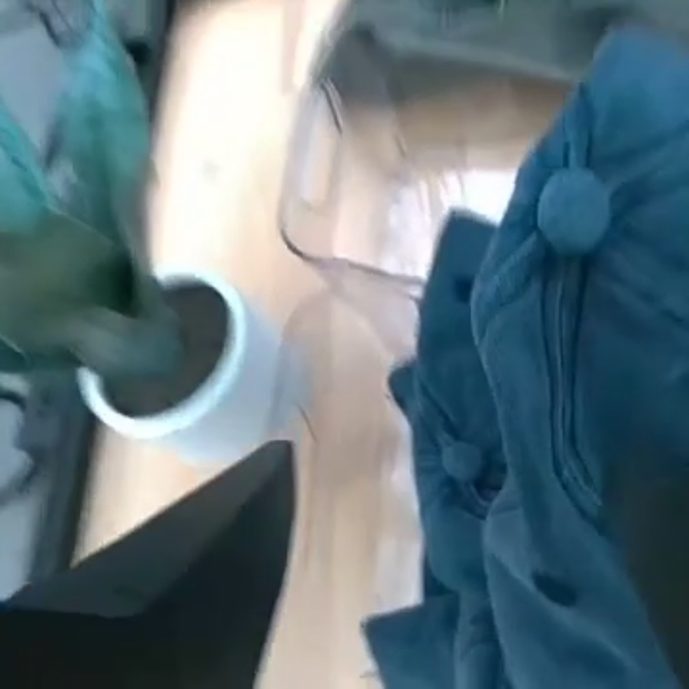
Q: You're trying to reach the hat seen at (668, 364). Move left or right? Tell me briefly.
A: My answer: right.
Q: Let me know the depth of the hat seen at (668, 364). Roughly is fine. Tell me briefly.
A: Maybe 0.12m.
